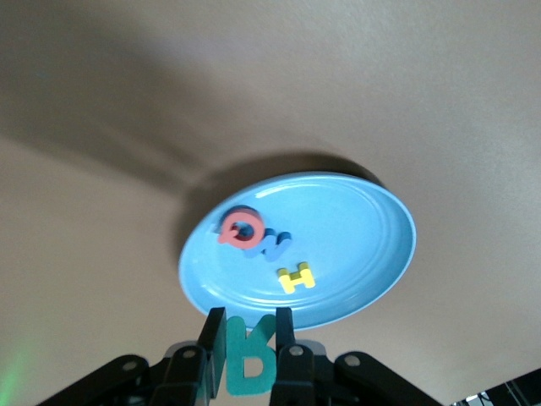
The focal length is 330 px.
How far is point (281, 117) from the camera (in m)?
0.209
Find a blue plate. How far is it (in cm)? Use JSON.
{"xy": [350, 227], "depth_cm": 28.0}
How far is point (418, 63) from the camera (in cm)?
19.8
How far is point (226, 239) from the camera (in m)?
0.253
